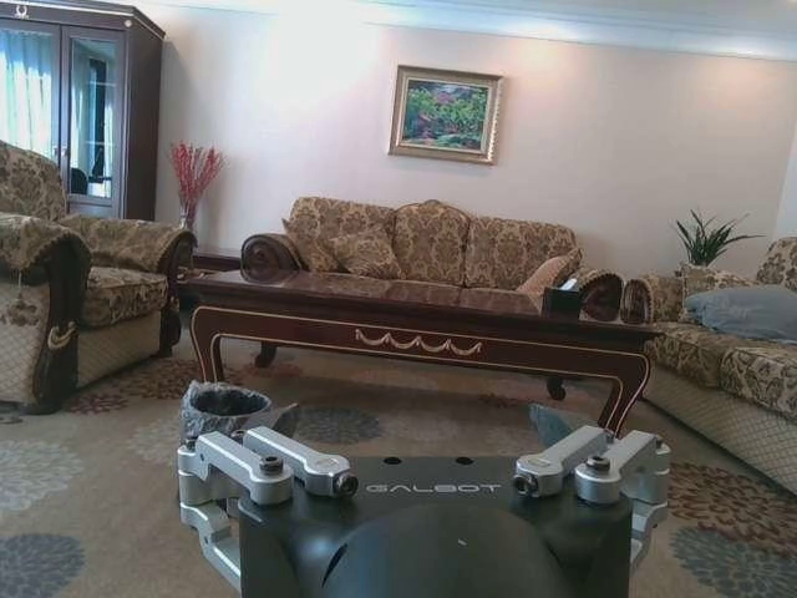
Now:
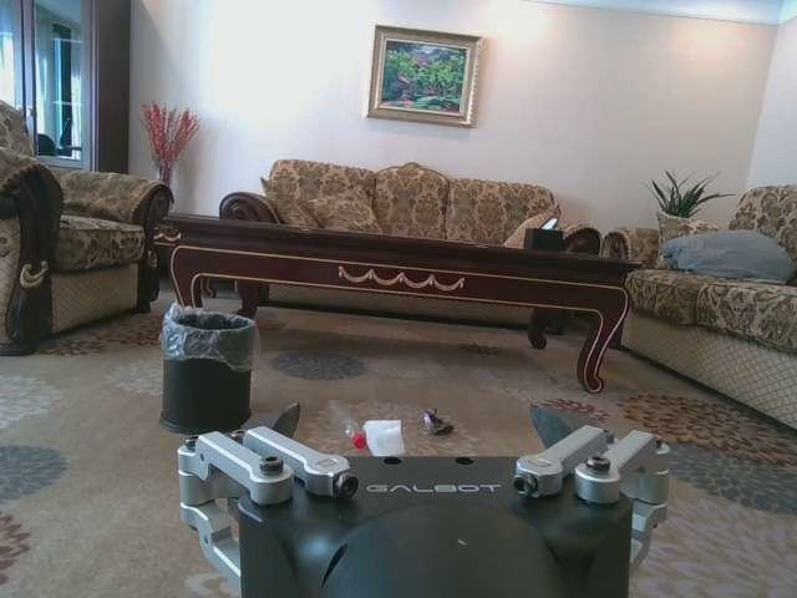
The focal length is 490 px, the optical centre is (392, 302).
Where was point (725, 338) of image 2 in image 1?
[751, 407]
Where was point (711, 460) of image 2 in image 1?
[735, 554]
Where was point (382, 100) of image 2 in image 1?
[404, 137]
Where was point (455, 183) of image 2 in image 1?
[475, 222]
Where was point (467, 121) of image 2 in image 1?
[488, 158]
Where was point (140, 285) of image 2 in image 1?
[162, 331]
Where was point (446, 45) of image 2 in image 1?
[467, 84]
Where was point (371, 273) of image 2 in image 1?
[388, 336]
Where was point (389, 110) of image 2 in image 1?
[410, 147]
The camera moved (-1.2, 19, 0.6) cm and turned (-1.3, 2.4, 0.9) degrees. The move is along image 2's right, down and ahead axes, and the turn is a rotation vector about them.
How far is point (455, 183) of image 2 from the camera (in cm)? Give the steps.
Same point in image 1: (475, 222)
Lens distortion: small
Corrected for the turn = (475, 222) rotated by (1.3, -2.4, -0.9) degrees = (453, 210)
Parallax in y = 210 - 183 = 27 px
Pixels from centre = 210 - 302 = -92 px
Depth = (focal length * move down - pixels from centre * move ahead) / parallax = (490 * 19 - (-92) * 0.6) / 27 = (9310 - (-55.2)) / 27 = 9365.2 / 27 = 346.9 cm
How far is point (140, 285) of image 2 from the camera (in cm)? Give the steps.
Same point in image 1: (162, 331)
Lens distortion: small
Corrected for the turn = (162, 331) rotated by (1.3, -2.4, -0.9) degrees = (137, 324)
Parallax in y = 324 - 285 = 39 px
Pixels from centre = 324 - 302 = 22 px
Depth = (focal length * move down - pixels from centre * move ahead) / parallax = (490 * 19 - 22 * 0.6) / 39 = (9310 - 13.2) / 39 = 9296.8 / 39 = 238.4 cm
